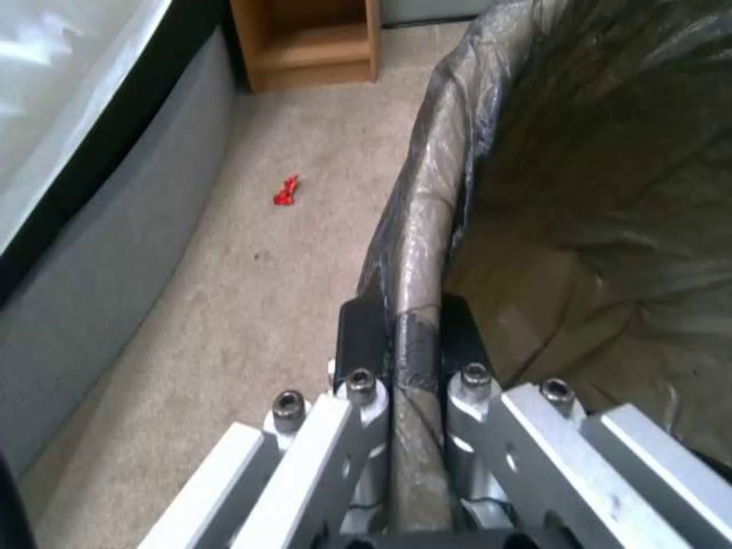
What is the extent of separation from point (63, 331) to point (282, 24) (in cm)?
103.2

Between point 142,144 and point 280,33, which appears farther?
point 280,33

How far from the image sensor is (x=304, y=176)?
2.854 feet

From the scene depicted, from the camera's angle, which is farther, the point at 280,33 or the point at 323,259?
the point at 280,33

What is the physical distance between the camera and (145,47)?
2.060 feet

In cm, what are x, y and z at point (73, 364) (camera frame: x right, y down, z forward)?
(-42.5, 9.5, 53.8)

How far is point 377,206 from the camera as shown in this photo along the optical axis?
0.79 m

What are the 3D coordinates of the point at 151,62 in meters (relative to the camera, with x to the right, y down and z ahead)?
(-0.382, -0.287, 0.660)

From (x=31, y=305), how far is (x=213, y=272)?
28.4 centimetres

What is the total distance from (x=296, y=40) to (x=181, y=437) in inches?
39.00

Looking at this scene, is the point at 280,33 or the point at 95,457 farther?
the point at 280,33

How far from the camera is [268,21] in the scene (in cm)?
122.9

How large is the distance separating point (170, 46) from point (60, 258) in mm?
384

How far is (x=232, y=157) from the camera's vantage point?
0.94m

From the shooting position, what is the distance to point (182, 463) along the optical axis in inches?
20.12

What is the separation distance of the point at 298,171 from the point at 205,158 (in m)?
0.21

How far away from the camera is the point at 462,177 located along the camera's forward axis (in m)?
0.12

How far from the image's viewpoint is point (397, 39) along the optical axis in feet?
4.14

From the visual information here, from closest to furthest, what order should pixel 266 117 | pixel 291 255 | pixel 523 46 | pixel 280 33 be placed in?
pixel 523 46
pixel 291 255
pixel 266 117
pixel 280 33

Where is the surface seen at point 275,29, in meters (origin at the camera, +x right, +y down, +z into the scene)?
(-0.301, -0.625, 1.249)

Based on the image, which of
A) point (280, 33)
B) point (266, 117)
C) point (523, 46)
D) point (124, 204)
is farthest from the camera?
point (280, 33)

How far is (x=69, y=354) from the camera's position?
53.0 centimetres

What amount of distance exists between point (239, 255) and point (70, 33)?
35.9cm
